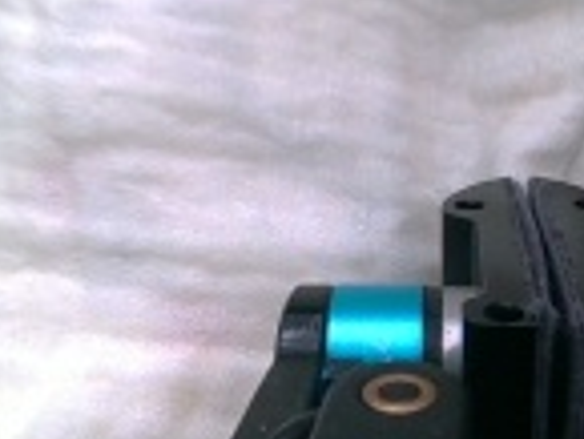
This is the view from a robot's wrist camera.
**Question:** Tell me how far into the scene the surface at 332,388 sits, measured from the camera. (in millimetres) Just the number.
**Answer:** 74

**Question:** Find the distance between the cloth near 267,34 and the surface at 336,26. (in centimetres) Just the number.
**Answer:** 1.0

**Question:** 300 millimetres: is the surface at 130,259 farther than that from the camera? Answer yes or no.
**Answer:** No.

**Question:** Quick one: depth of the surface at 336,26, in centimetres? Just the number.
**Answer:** 13.1

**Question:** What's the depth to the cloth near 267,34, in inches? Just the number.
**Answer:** 5.2

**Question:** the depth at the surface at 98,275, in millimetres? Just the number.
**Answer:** 131

